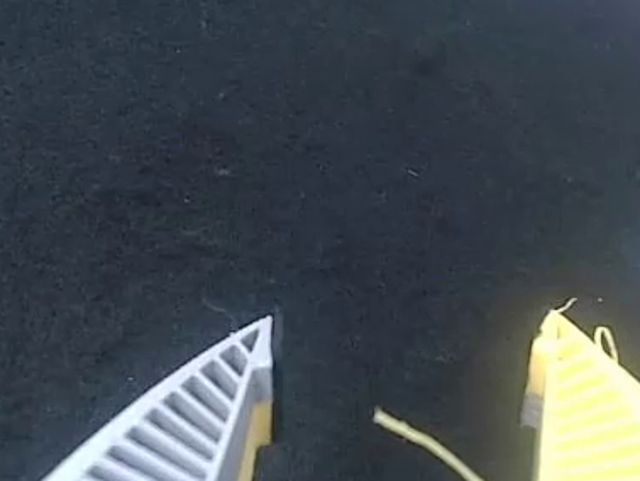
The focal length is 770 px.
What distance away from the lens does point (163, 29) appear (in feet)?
0.98

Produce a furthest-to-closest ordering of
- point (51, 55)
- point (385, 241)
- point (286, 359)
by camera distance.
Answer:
point (51, 55) > point (385, 241) > point (286, 359)

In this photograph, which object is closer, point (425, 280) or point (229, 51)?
point (425, 280)

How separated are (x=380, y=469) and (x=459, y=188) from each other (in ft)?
0.35

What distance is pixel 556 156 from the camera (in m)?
0.28

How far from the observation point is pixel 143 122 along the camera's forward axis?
0.867 feet

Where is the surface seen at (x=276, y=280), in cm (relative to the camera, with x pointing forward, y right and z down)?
(23.1, -1.3, 1.2)

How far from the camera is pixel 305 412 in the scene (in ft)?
0.68

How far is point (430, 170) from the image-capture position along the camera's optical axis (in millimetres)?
269

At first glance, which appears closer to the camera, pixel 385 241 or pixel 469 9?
pixel 385 241

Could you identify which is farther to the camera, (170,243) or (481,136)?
(481,136)

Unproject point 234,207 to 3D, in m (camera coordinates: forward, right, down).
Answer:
(0.247, -0.027, -0.011)

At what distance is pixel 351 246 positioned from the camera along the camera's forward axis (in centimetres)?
24.3

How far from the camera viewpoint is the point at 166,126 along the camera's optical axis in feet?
0.87

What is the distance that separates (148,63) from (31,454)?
0.488 feet

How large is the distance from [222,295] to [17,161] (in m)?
0.08

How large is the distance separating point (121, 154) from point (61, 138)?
0.065ft

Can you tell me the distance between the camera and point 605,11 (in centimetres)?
35.4

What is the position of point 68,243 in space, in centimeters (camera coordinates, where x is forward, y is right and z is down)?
(23.0, -7.3, 0.1)

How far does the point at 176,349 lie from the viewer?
0.698ft

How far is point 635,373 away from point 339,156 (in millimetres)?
119

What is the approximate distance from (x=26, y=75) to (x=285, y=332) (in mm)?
133

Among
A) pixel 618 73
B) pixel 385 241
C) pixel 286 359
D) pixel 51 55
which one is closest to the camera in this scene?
pixel 286 359
